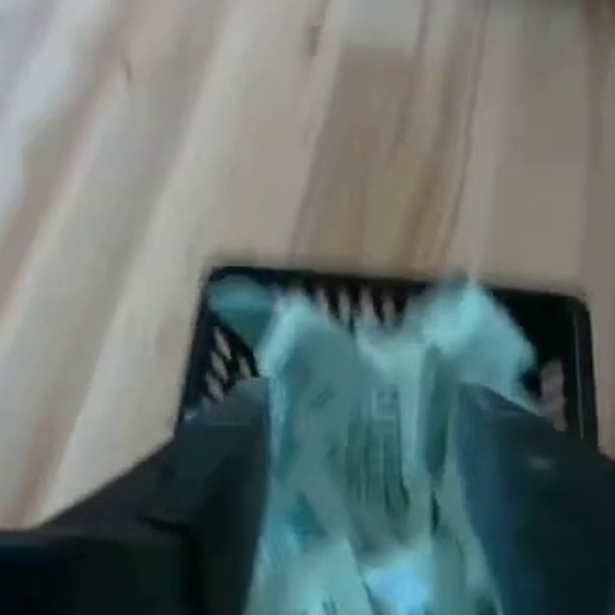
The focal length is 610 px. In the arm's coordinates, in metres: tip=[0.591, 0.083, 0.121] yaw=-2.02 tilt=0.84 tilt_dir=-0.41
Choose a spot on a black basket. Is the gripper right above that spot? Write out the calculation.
Black basket: pixel (548, 314)
Going straight down, the gripper lands at: (367, 475)
Offset right in the picture: about 0.053 m
Offset up in the picture: about 0.046 m
Picture right, in the arm's axes = (cos(yaw), sin(yaw)) = (cos(-2.02), sin(-2.02)) = (-0.434, -0.901)
Picture up, in the arm's axes = (-sin(yaw), cos(yaw)) = (0.901, -0.434)
Move = offset right * picture right + offset up * picture up = 0.053 * (-0.434, -0.901) + 0.046 * (0.901, -0.434) = (0.018, -0.068) m
Goal = tip + move = (0.591, 0.083) + (0.018, -0.068) = (0.609, 0.015) m
Distance to move = sqrt(0.018^2 + (-0.068)^2) = 0.070 m
Lined up (within 0.02 m)? 0.070 >= 0.02, so no
